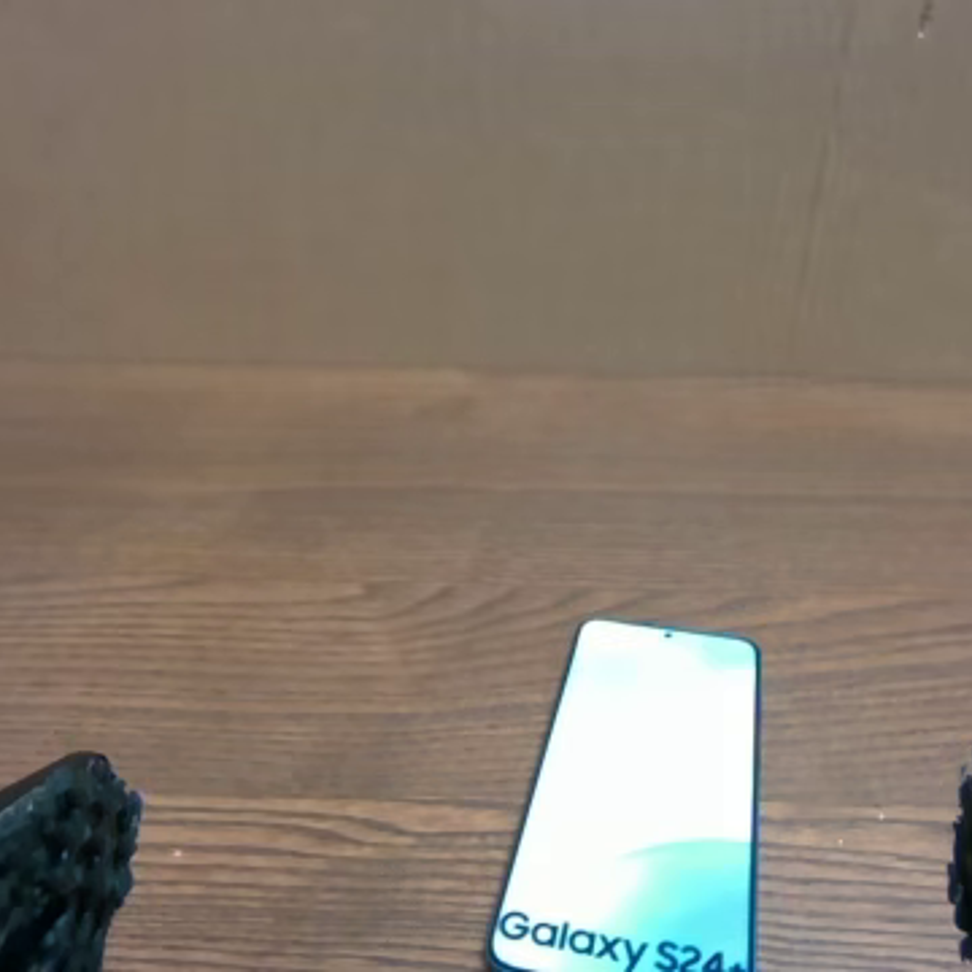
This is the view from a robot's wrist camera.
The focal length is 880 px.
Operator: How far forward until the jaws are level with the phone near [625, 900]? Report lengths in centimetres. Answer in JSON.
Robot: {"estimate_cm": 10.8}
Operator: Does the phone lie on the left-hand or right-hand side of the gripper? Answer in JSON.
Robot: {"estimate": "right"}
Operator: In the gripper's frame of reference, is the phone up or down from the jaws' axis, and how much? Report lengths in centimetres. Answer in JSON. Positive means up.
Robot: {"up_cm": -15.1}
